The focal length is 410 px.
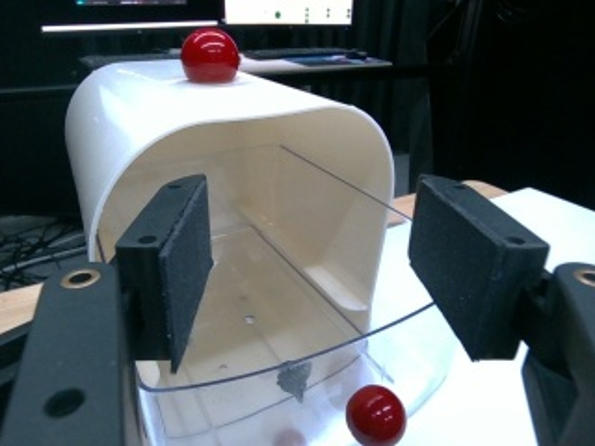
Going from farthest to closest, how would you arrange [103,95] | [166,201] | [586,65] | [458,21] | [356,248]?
[458,21] → [586,65] → [356,248] → [103,95] → [166,201]

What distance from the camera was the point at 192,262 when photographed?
3.69 inches

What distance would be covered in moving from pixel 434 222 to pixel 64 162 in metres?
1.97

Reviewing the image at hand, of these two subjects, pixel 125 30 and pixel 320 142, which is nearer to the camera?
pixel 320 142

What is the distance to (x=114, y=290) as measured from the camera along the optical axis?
69 mm

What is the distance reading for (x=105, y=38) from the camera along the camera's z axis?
1.43m

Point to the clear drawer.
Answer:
(298, 357)

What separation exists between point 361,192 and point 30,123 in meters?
1.88

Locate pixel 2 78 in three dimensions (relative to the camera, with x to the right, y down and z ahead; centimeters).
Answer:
(-114.0, -55.7, 150.8)

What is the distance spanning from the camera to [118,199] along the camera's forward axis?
260mm

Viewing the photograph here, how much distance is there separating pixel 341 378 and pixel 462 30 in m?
1.54

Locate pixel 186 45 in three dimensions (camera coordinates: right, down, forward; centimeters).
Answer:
(-4.8, -7.7, 17.4)

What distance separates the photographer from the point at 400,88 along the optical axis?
2.62 meters

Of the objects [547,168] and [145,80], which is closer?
[145,80]

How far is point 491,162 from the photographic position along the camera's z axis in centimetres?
142.8

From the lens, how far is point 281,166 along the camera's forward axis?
0.26 metres

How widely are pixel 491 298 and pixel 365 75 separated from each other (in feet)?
4.44

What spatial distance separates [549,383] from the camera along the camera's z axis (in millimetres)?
73
